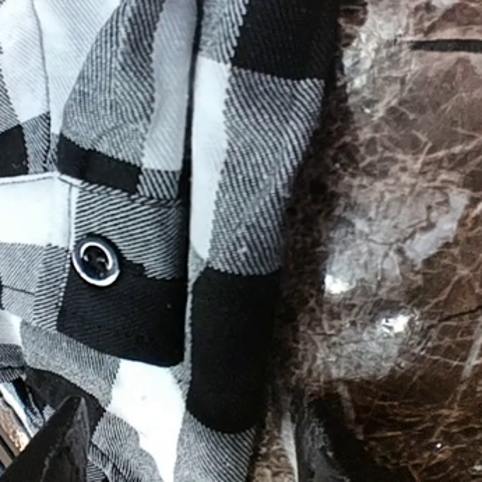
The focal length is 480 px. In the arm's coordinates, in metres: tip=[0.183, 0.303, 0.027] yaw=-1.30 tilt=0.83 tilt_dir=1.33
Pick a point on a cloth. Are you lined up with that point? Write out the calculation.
Cloth: pixel (118, 87)
Going straight down, the gripper lands at: (201, 413)
Error right in the picture: about -0.011 m
Error up in the picture: about 0.068 m
Picture right, in the arm's axes = (cos(yaw), sin(yaw)) = (cos(-1.30), sin(-1.30)) = (0.267, -0.964)
Picture up, in the arm's axes = (-sin(yaw), cos(yaw)) = (0.964, 0.267)
Move = error right * picture right + error up * picture up = -0.011 * (0.267, -0.964) + 0.068 * (0.964, 0.267) = (0.063, 0.029) m
Goal = tip + move = (0.183, 0.303) + (0.063, 0.029) = (0.246, 0.332) m
Length of the move = sqrt(0.063^2 + 0.029^2) = 0.069 m
Lined up (within 0.02 m)? 0.069 >= 0.02, so no
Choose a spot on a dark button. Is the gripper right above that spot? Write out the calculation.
Dark button: pixel (94, 257)
Going straight down, the gripper lands at: (201, 413)
Error right in the picture: about -0.025 m
Error up in the picture: about 0.033 m
Picture right, in the arm's axes = (cos(yaw), sin(yaw)) = (cos(-1.30), sin(-1.30)) = (0.267, -0.964)
Picture up, in the arm's axes = (-sin(yaw), cos(yaw)) = (0.964, 0.267)
Move = error right * picture right + error up * picture up = -0.025 * (0.267, -0.964) + 0.033 * (0.964, 0.267) = (0.025, 0.033) m
Goal = tip + move = (0.183, 0.303) + (0.025, 0.033) = (0.208, 0.336) m
Length of the move = sqrt(0.025^2 + 0.033^2) = 0.041 m
Lined up (within 0.02 m)? 0.041 >= 0.02, so no
